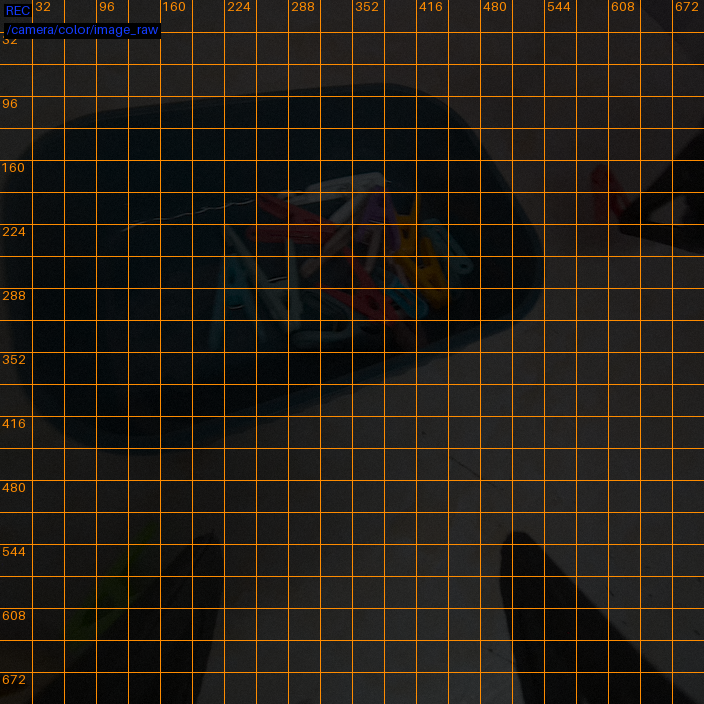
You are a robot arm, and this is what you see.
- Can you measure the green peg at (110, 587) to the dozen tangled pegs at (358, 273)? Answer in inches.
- They're about 7.2 inches apart.
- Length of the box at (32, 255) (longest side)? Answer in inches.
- Looks like 9.7 inches.
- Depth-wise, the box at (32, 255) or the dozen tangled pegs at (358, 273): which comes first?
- The box, I think.
